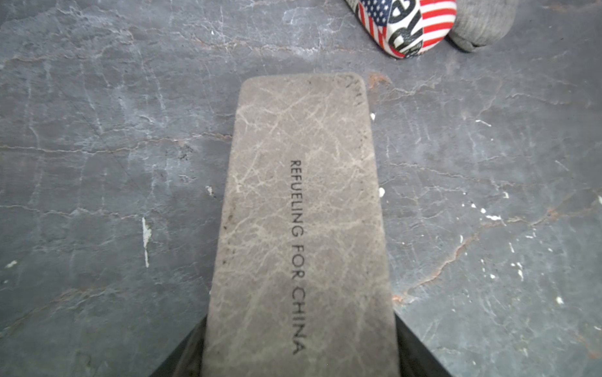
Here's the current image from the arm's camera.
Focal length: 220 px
camera range to the eyeglass case @ column 305, row 214 (inches) ... 3
dist the eyeglass case @ column 305, row 214 to the point at column 157, row 188 (inches) ... 4
extra camera distance the point at column 463, row 276 compared to the point at column 157, row 188 (inches) ... 1
farther object (the point at column 136, row 68 | the point at column 478, row 136) ... point at column 478, row 136
sensor-to-point at column 301, row 257 distance (inches) ... 3
estimated 3D distance, the point at column 301, row 257 to the point at column 183, row 274 (inches) ... 3
distance from camera to the point at column 133, row 276 (inches) ... 5
